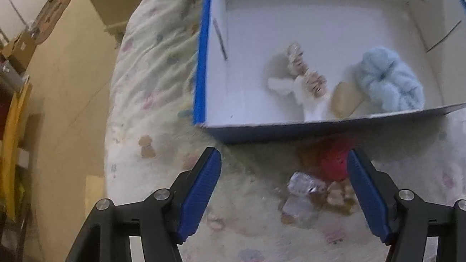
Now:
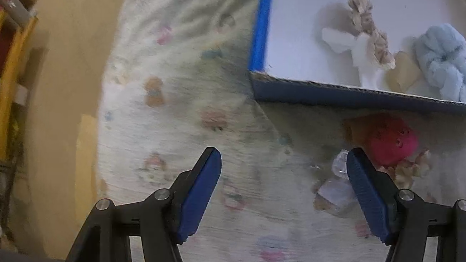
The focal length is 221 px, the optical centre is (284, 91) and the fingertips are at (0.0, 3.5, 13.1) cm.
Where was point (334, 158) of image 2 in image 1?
[289, 180]
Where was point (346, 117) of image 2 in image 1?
[298, 146]
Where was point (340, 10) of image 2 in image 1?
[281, 59]
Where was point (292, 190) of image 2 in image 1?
[260, 209]
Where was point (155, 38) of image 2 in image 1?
[142, 105]
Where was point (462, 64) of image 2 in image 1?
[396, 78]
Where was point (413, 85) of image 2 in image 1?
[358, 107]
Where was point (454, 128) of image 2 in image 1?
[411, 135]
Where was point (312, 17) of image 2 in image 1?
[260, 70]
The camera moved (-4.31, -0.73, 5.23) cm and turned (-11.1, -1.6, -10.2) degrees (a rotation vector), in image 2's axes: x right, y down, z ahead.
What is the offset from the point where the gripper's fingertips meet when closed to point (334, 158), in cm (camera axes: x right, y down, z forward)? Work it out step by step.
Match in image 1: (289, 180)
Lens distortion: small
Corrected for the turn = (289, 180) rotated by (11.1, 1.6, 10.2) degrees = (283, 134)
Parallax in x = 283 - 334 = -51 px
Pixels from centre = 283 - 284 = -1 px
Depth = (focal length * move right - pixels from centre * move ahead) / parallax = (221 * (-4.31) - (-1) * 5.23) / (-51) = (-952.51 - (-5.23)) / (-51) = -947.28 / (-51) = 18.6 cm
Right of the camera ~ 4.4 cm
Down from the camera ~ 5.9 cm
Offset = (right, down, depth) - fingertips = (4.4, 5.9, 18.6) - (0.0, 3.5, 13.1) = (4.4, 2.4, 5.5) cm
Between the fingers? no
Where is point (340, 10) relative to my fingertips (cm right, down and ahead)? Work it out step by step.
Match in image 1: (281, 59)
Lens distortion: too large to triangulate
Depth by eye ~ 22.6 cm
Right of the camera ~ 6.2 cm
Down from the camera ~ -9.0 cm
Offset = (right, down, depth) - fingertips = (6.2, -9.0, 22.6) - (0.0, 3.5, 13.1) = (6.2, -12.5, 9.5) cm
Between the fingers? no
